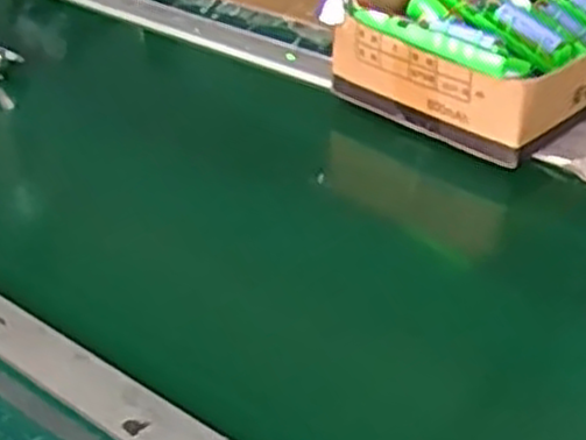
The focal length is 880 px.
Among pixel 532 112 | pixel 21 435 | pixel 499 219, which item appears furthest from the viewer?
pixel 499 219

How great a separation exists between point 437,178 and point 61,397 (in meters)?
0.426

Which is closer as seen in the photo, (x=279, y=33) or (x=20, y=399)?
(x=20, y=399)

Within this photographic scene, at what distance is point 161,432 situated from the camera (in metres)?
0.511

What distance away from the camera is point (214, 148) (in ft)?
3.500

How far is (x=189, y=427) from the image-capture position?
51.4cm

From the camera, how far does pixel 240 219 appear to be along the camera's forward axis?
1084mm

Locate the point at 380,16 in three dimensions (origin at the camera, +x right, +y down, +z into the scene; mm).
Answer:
(75, -175, 769)

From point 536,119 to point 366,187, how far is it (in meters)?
0.240

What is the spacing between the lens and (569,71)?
732 millimetres

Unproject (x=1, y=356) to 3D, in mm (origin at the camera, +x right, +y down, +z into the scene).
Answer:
(-186, 87, 554)

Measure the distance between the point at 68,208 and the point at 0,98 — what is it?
0.185m

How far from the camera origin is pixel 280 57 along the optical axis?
3.110 feet

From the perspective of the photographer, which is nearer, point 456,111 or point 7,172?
point 456,111

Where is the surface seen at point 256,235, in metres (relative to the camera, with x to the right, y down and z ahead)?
(-0.045, 0.020, 1.086)

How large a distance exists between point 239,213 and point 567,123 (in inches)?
17.02

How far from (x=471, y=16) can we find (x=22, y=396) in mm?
510

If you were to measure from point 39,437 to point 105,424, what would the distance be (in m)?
0.038

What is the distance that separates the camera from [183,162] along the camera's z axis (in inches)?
42.39

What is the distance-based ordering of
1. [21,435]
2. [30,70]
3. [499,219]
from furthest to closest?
[30,70], [499,219], [21,435]

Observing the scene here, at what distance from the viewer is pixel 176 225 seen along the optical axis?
1079mm

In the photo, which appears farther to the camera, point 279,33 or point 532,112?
point 279,33

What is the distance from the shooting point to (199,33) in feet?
3.222
